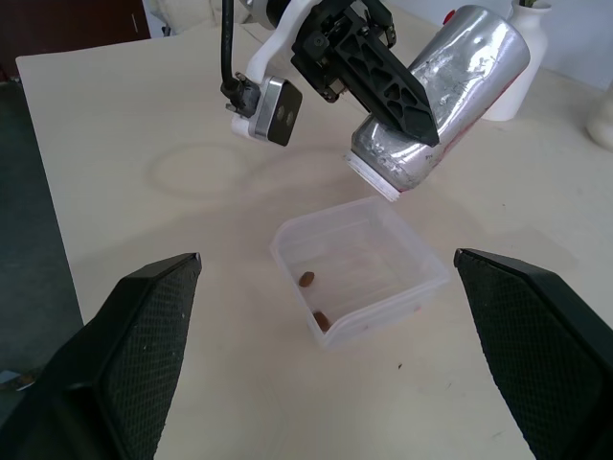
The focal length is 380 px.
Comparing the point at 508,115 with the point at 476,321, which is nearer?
the point at 476,321

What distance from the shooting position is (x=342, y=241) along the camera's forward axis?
34.3cm

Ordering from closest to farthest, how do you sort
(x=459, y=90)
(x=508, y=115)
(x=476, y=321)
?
(x=476, y=321), (x=459, y=90), (x=508, y=115)

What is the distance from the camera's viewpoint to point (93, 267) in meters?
0.321

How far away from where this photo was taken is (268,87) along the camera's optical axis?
23.2cm

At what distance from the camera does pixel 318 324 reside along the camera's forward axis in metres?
0.276

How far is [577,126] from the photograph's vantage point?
52.5cm

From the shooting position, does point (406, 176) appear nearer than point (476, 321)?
No

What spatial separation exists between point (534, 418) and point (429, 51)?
20.5cm

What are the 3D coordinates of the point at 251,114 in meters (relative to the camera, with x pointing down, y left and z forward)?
(-0.069, 0.031, 0.237)

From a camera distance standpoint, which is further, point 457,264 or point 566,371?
point 457,264

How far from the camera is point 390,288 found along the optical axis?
0.311 meters

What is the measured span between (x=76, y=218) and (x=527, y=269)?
38.9 cm

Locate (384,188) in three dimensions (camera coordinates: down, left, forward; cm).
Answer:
(-2.3, -5.1, 23.4)

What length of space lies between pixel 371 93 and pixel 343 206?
0.128 m

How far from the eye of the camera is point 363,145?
0.746ft

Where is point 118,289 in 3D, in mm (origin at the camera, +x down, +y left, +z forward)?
(12, 36, 73)

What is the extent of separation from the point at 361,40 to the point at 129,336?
19.1 cm

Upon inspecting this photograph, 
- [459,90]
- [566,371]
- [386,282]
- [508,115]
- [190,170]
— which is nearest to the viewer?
[566,371]

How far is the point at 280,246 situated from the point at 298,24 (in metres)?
0.165

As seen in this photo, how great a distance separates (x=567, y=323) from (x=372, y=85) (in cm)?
16.8

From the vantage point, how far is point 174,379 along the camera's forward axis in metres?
0.082

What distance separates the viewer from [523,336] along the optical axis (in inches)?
2.88
